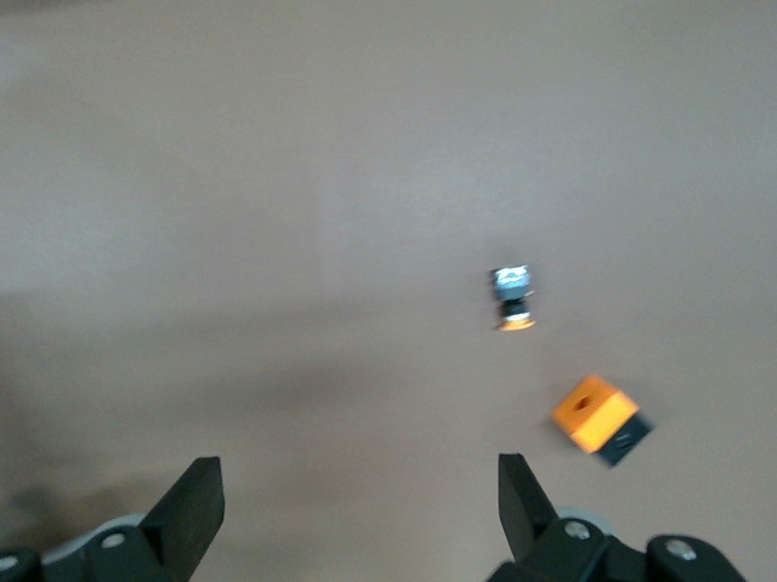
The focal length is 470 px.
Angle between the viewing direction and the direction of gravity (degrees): 7
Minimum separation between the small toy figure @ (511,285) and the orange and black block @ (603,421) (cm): 10.2
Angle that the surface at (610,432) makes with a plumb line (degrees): 85
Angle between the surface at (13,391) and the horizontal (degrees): 0
